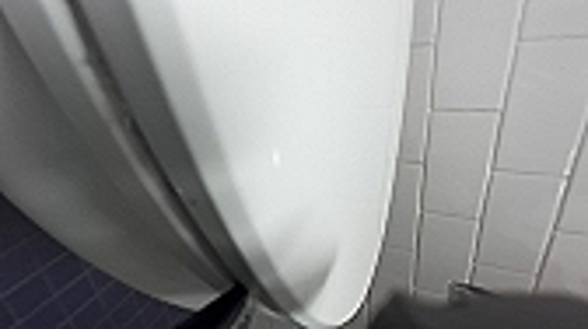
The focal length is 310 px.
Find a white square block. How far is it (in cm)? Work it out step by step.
Location: (547, 110)
Endpoints: (535, 169), (558, 42)
Size in pixels = sqrt((558 - 535)^2 + (169 - 42)^2) = 129 px
Actual size ≈ 13.8 cm
Depth = focal length * actual size / size in pixels = 310 * 13.8 / 129 = 33.2 cm
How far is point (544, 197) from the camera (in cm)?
37.5
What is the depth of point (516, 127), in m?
0.36
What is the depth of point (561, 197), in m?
0.37
